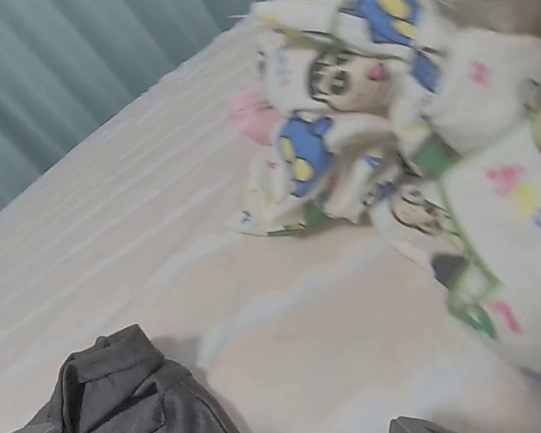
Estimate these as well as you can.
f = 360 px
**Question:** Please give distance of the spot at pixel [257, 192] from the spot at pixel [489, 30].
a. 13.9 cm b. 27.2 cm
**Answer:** a. 13.9 cm

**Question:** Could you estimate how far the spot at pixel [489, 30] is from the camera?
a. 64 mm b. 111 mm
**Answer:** b. 111 mm

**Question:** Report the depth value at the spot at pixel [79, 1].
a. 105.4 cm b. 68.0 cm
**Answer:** a. 105.4 cm

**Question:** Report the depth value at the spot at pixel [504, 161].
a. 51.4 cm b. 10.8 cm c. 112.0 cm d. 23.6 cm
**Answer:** b. 10.8 cm

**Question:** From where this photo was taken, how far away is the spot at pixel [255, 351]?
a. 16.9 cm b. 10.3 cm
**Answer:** a. 16.9 cm

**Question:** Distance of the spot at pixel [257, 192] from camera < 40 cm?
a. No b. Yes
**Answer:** b. Yes

